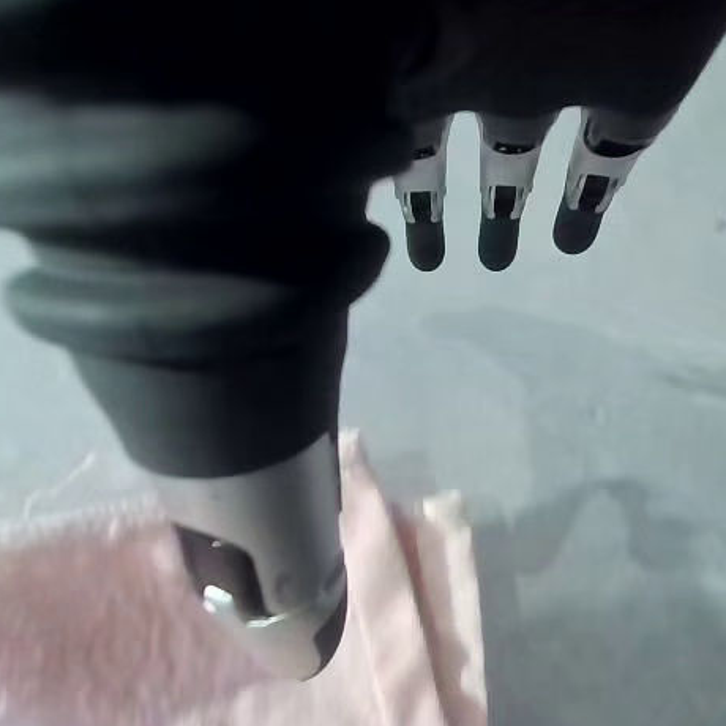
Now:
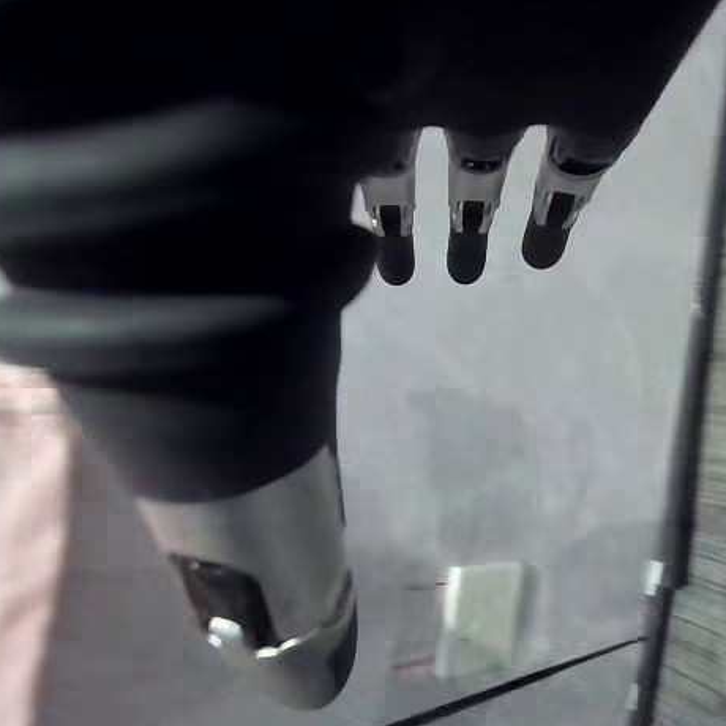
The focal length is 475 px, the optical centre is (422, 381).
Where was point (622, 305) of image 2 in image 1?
out of view
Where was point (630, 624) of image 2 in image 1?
out of view
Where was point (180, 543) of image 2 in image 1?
on the gripper
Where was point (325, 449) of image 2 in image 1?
on the gripper
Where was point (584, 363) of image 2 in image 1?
out of view
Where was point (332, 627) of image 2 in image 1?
on the gripper
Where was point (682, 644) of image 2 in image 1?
out of view
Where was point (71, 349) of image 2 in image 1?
on the gripper
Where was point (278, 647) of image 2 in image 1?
on the gripper
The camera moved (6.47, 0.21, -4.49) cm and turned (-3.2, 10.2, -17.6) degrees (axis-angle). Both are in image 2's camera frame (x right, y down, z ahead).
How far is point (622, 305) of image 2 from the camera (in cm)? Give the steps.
Same point in image 1: out of view, so can't triangulate
Depth ≈ 48.1 cm
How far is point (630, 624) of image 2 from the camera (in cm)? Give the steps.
Same point in image 1: out of view, so can't triangulate
Depth ≈ 48.6 cm
